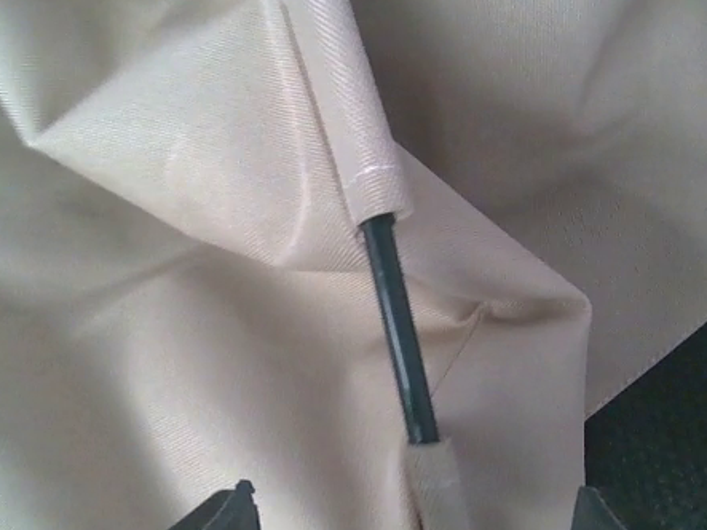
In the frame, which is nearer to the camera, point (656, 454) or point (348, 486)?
point (348, 486)

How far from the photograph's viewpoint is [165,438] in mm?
180

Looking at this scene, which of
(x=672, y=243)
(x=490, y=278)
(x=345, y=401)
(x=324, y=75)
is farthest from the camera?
(x=672, y=243)

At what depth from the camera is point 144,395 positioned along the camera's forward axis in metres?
0.186

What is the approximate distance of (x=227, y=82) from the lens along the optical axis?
0.154m

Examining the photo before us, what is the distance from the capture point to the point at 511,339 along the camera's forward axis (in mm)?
159

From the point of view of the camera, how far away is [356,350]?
18.1 cm

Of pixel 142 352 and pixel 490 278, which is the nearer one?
pixel 490 278

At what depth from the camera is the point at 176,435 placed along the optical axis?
0.587ft

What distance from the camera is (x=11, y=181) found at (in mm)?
208

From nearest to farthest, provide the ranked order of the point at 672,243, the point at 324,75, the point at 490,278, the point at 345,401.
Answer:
the point at 324,75 → the point at 490,278 → the point at 345,401 → the point at 672,243

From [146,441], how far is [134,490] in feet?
0.046

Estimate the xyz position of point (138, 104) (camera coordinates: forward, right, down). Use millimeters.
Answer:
(166, -55, -41)

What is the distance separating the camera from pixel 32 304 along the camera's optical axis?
19.8cm

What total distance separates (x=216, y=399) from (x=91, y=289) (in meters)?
0.058

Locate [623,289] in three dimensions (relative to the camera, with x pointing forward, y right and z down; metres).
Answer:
(0.201, 0.090, 0.008)

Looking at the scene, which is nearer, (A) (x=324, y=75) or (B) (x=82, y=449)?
(A) (x=324, y=75)

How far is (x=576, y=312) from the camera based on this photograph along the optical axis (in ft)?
0.519

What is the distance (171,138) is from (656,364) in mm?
163

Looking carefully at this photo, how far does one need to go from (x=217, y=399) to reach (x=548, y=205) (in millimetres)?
124

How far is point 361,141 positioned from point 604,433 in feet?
0.455

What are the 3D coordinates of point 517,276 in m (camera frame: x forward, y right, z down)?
(0.151, 0.040, 0.003)

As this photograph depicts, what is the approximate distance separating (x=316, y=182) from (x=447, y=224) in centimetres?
3.2
